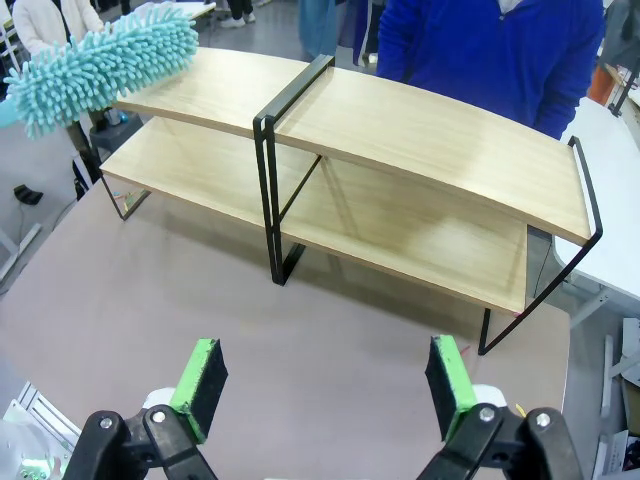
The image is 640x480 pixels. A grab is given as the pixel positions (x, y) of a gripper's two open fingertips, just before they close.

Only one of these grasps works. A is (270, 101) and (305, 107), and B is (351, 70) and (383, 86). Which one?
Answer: A

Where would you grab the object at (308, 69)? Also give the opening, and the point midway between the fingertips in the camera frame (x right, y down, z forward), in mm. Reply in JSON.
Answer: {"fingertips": [[276, 86], [322, 99]], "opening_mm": 70, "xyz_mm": [-28, -202, 443]}

